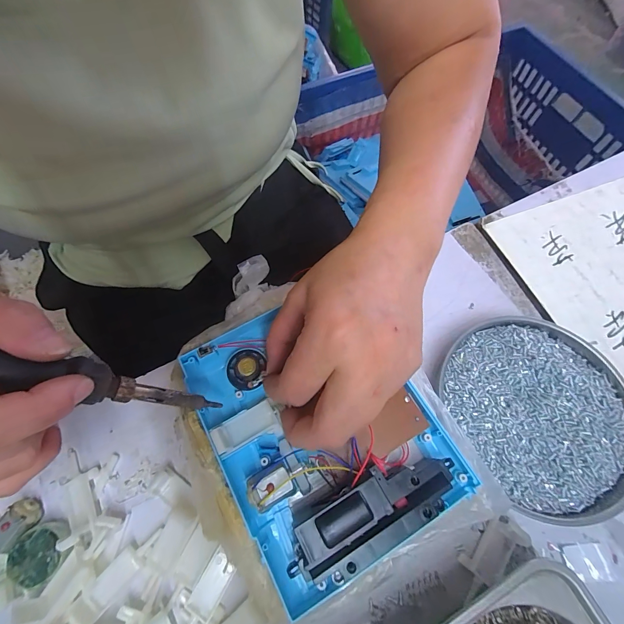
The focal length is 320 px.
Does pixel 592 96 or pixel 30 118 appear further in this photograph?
pixel 592 96

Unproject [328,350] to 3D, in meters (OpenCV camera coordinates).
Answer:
(0.008, 0.019, 0.162)

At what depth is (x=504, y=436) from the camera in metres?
0.238

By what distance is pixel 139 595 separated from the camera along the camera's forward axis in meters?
0.205

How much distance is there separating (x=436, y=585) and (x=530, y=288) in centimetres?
23.9

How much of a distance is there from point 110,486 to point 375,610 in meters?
0.194

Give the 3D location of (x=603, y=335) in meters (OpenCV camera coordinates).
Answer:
(0.241, 0.019, 0.282)

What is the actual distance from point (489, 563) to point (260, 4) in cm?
36.4

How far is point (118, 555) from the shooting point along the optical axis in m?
0.207

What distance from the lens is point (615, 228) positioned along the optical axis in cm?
32.6

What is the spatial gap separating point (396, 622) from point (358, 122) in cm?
106.2

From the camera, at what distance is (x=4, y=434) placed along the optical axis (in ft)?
0.356

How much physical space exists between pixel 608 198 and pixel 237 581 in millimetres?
472

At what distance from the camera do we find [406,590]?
21.6 centimetres

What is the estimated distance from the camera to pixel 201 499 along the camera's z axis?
0.195 m

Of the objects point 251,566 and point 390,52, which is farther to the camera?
point 390,52

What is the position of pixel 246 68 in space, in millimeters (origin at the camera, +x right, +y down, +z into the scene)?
(-39, -144, 185)

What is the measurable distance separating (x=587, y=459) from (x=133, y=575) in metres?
0.312

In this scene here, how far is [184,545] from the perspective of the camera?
20.9cm

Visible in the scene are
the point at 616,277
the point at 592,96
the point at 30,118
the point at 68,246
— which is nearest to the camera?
the point at 30,118

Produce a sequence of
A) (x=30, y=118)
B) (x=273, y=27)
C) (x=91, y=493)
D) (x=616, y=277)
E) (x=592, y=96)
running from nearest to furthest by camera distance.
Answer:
(x=30, y=118) → (x=273, y=27) → (x=91, y=493) → (x=616, y=277) → (x=592, y=96)

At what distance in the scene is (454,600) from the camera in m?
0.213
